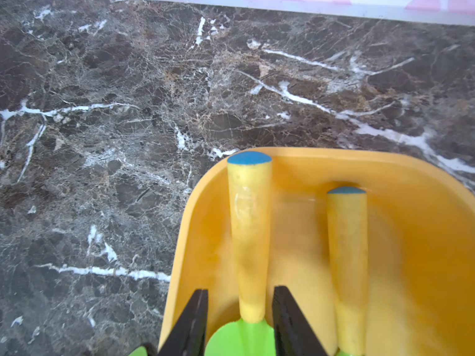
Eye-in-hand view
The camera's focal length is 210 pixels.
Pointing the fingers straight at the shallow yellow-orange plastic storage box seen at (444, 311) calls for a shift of 12 centimetres to the right and 3 centimetres down.
